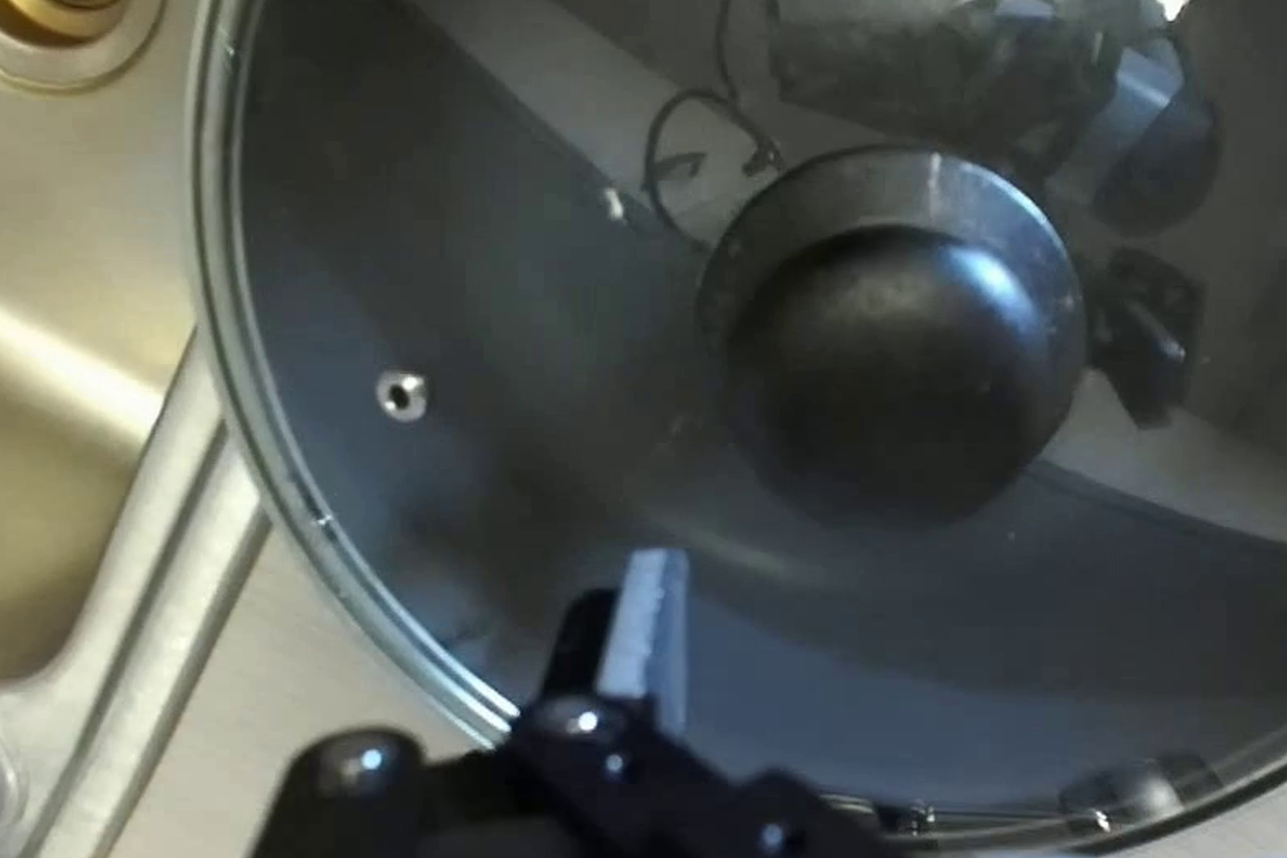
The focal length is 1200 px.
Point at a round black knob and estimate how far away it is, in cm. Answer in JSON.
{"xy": [892, 314], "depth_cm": 14.9}
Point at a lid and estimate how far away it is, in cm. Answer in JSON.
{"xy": [987, 245], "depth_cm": 15.2}
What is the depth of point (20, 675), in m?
0.400
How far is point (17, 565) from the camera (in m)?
0.446
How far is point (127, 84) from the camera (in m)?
0.498
